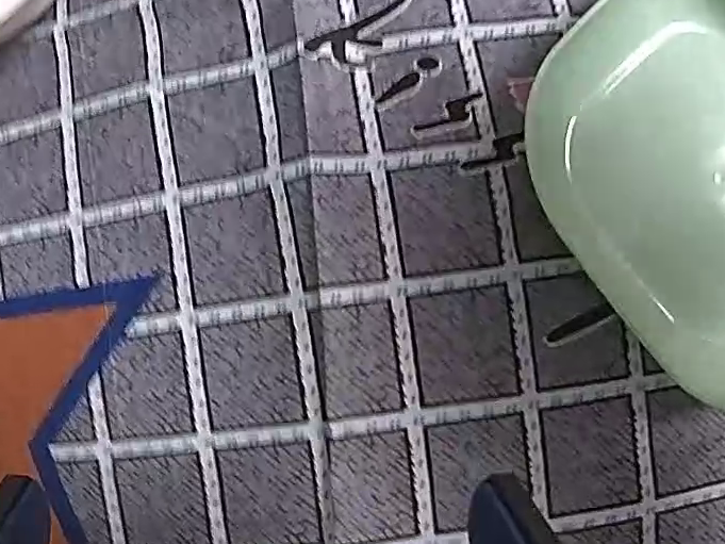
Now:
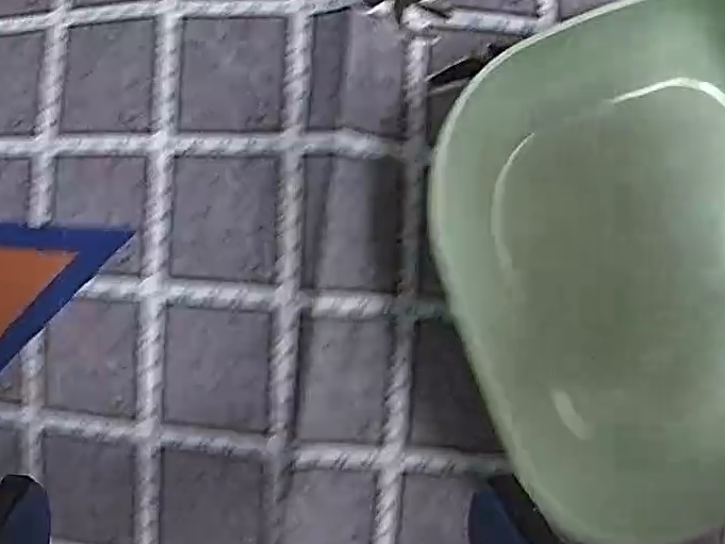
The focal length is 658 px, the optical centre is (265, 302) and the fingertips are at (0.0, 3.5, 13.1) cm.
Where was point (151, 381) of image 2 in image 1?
[198, 396]
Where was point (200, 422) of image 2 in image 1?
[246, 422]
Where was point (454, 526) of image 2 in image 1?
[479, 469]
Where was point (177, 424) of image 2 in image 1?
[226, 428]
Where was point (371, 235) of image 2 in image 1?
[354, 236]
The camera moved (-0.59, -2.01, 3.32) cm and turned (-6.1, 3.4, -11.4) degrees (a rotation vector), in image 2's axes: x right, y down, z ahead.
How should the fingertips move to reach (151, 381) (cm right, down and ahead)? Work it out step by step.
Match in image 1: (198, 396)
Lens distortion: small
Without the rotation = (198, 396) rotated by (6.1, -3.4, 11.4) degrees = (149, 307)
Parallax in y = 307 − 381 = -74 px
Pixels from centre = 307 − 302 = 5 px
Depth = (focal length × move down − pixels from centre × move ahead) / parallax = (658 × (-2.01) − 5 × 3.32) / (-74) = (-1322.58 − 16.6) / (-74) = -1339.18 / (-74) = 18.1 cm
Right of the camera = (x − centre x) × depth / focal length = (151 − 265) × 18.1 / 658 = -3.1 cm
Down from the camera = (y − centre y) × depth / focal length = (381 − 302) × 18.1 / 658 = 2.2 cm
From the fingertips = (right, down, depth) − fingertips = (-3.1, 2.2, 18.1) − (0.0, 3.5, 13.1) = (-3.1, -1.3, 5.0) cm
Between the fingers? no
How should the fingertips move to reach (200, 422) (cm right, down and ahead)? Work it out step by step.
Match in image 1: (246, 422)
Lens distortion: small
Without the rotation = (246, 422) rotated by (6.1, -3.4, 11.4) degrees = (191, 342)
Parallax in y = 342 − 422 = -80 px
Pixels from centre = 342 − 302 = 40 px
Depth = (focal length × move down − pixels from centre × move ahead) / parallax = (658 × (-2.01) − 40 × 3.32) / (-80) = (-1322.58 − 132.8) / (-80) = -1455.38 / (-80) = 18.2 cm
Right of the camera = (x − centre x) × depth / focal length = (200 − 265) × 18.2 / 658 = -1.8 cm
Down from the camera = (y − centre y) × depth / focal length = (422 − 302) × 18.2 / 658 = 3.3 cm
From the fingertips = (right, down, depth) − fingertips = (-1.8, 3.3, 18.2) − (0.0, 3.5, 13.1) = (-1.8, -0.2, 5.1) cm
Between the fingers? no
